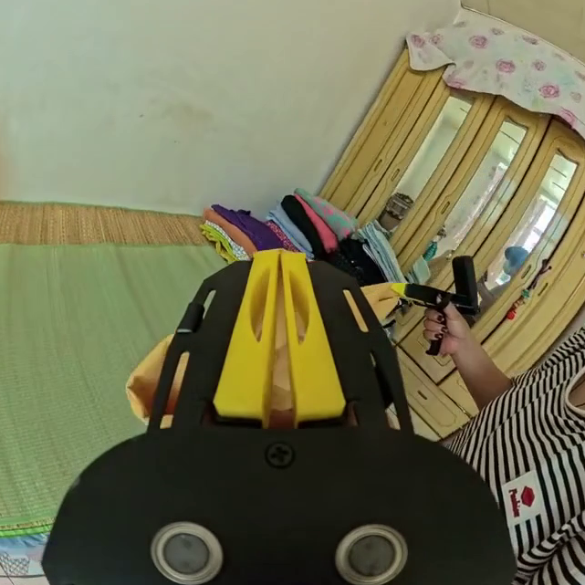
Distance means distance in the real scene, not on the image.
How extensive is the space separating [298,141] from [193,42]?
2.464 ft

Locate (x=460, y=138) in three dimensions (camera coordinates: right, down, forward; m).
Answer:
(0.955, -0.824, 1.084)

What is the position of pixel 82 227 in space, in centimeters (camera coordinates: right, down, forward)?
(-67.4, -18.9, 63.7)

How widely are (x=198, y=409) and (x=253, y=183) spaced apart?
130.2cm

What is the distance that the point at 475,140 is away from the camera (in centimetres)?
104.8

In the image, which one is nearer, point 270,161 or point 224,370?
point 224,370

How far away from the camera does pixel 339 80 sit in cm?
104.9

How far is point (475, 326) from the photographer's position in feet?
4.034

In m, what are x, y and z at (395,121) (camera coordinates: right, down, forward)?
(0.647, -1.019, 1.273)

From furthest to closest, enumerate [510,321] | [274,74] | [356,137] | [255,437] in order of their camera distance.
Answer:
[356,137]
[510,321]
[274,74]
[255,437]

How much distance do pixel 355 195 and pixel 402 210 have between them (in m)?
0.316

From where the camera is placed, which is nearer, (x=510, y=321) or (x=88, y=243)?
(x=88, y=243)

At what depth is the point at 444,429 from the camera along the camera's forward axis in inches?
61.09

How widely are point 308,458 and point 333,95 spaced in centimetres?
152.1

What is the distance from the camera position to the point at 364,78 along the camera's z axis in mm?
1130

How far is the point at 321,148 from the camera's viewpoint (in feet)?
4.432

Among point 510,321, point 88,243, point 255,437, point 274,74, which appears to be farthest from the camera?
point 510,321

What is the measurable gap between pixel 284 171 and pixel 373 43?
951 mm

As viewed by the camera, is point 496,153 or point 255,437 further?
point 496,153

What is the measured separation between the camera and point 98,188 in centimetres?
70.7

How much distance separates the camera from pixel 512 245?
42.23 inches

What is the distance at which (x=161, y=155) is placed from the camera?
0.797m

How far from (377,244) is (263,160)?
26.99 inches
